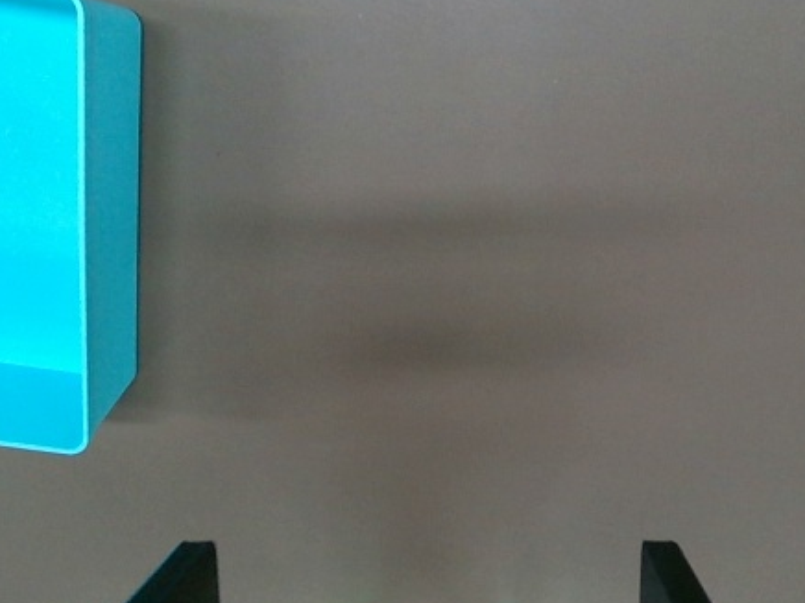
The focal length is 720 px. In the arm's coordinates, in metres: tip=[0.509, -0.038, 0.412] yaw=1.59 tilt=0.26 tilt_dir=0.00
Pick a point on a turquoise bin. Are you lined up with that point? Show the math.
Turquoise bin: at (106, 200)
Spot straight below the gripper: (464, 180)
Offset right in the picture: about -0.248 m
Offset up in the picture: about 0.006 m (measured parallel to the ground, though from here the point appears below the landing spot)
Picture right, in the arm's axes = (cos(yaw), sin(yaw)) = (cos(1.59), sin(1.59)) = (-0.019, 1.000)
Picture up, in the arm's axes = (-sin(yaw), cos(yaw)) = (-1.000, -0.019)
Move = offset right * picture right + offset up * picture up = -0.248 * (-0.019, 1.000) + 0.006 * (-1.000, -0.019) = (-0.001, -0.248) m
New position = tip + move = (0.509, -0.038) + (-0.001, -0.248) = (0.508, -0.286) m
Length of the move = sqrt((-0.001)^2 + (-0.248)^2) = 0.248 m
Lined up (within 0.02 m)? 0.248 >= 0.02, so no
